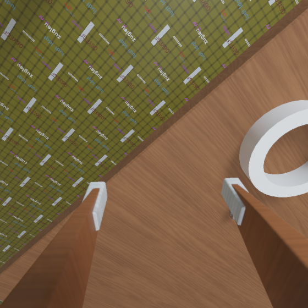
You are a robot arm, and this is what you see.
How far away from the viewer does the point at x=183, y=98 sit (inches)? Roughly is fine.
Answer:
40 inches
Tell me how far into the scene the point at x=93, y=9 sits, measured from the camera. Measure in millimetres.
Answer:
812 millimetres
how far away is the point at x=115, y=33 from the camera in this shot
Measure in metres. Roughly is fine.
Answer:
0.86 metres
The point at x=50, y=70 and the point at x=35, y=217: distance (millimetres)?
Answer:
1022 millimetres
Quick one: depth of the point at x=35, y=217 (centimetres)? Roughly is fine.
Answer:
138 centimetres
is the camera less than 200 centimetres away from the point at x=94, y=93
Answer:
yes
